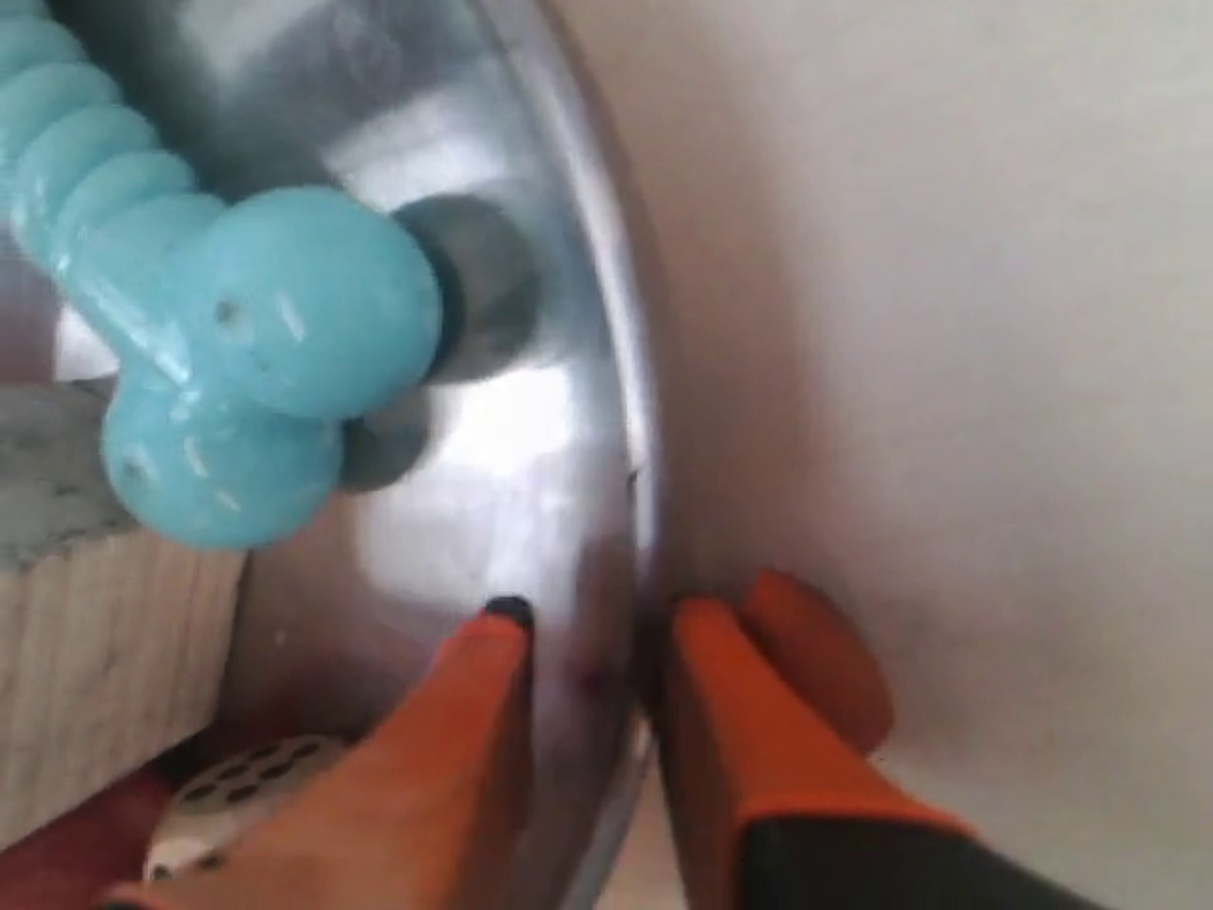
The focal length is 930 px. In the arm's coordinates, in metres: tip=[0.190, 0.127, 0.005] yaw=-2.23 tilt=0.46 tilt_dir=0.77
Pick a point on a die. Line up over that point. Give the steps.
Die: pixel (241, 791)
Where the gripper would land: (599, 664)
Error right in the image ≈ -0.047 m
Error up in the image ≈ -0.024 m
Image right, in the arm's axes = (cos(yaw), sin(yaw)) = (cos(-2.23), sin(-2.23)) = (-0.612, -0.790)
Image up, in the arm's axes = (-sin(yaw), cos(yaw)) = (0.790, -0.612)
Move = error right × image right + error up × image up = -0.047 × (-0.612, -0.790) + (-0.024) × (0.790, -0.612) = (0.010, 0.052) m
New position = tip + move = (0.190, 0.127) + (0.010, 0.052) = (0.200, 0.179) m
Distance to move = √(0.010² + 0.052²) = 0.053 m
Lined up before the move (within 0.02 m)? 0.053 ≥ 0.02, so no
